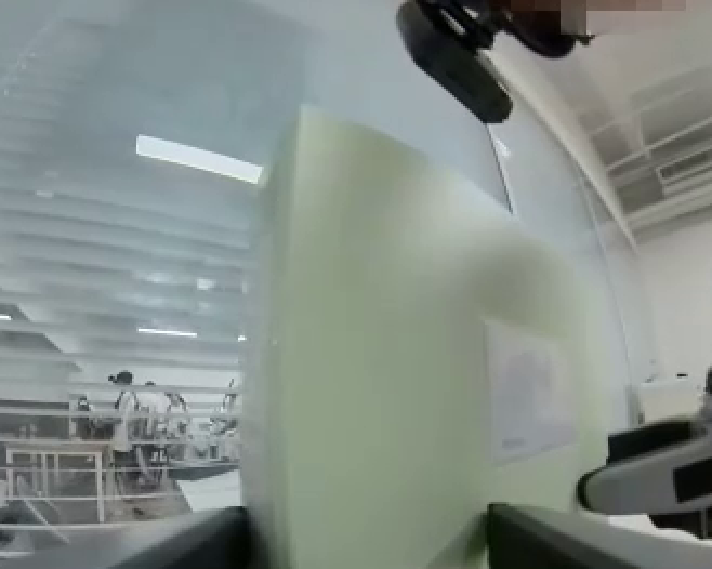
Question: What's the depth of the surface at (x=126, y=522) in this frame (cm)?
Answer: I'd estimate 18.9 centimetres.

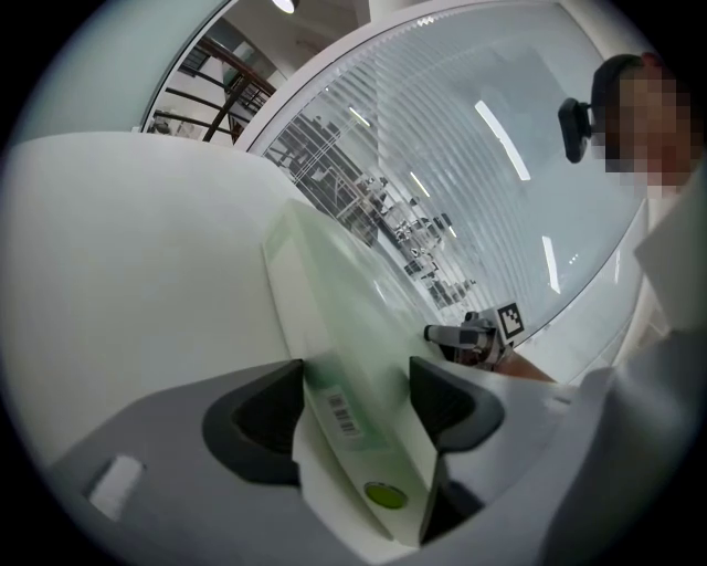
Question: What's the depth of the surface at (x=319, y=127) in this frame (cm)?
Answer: I'd estimate 31.0 centimetres.

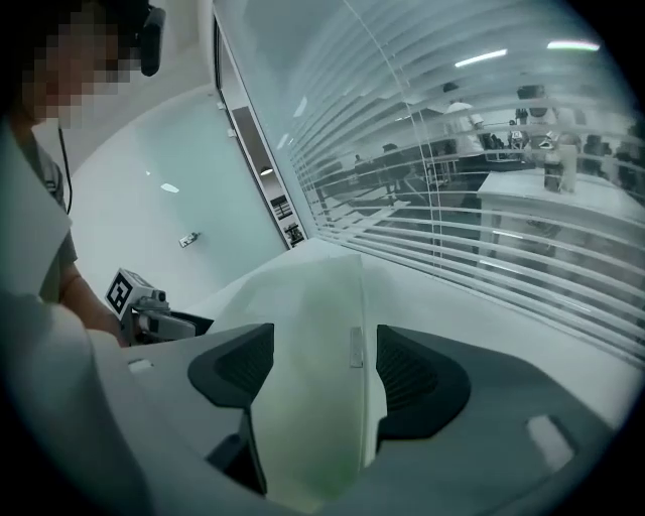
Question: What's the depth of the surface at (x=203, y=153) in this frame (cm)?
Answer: I'd estimate 100.3 centimetres.

